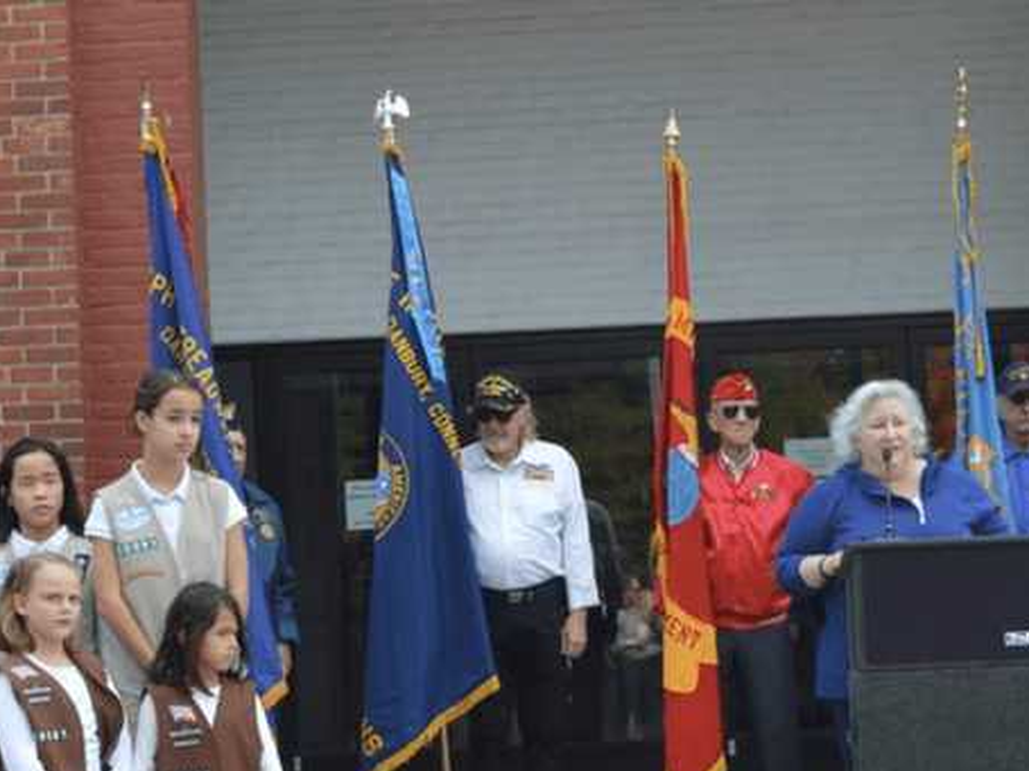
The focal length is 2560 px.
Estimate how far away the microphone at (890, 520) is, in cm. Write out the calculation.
Edges: (888, 447), (890, 538)
Actual span across the line of sight ≈ 31.4 cm
Span in pixels = sqrt((890 - 888)^2 + (538 - 447)^2) = 91 px
Depth = focal length * actual span / span in pixels = 2560 * 31.4 / 91 = 883.3 cm
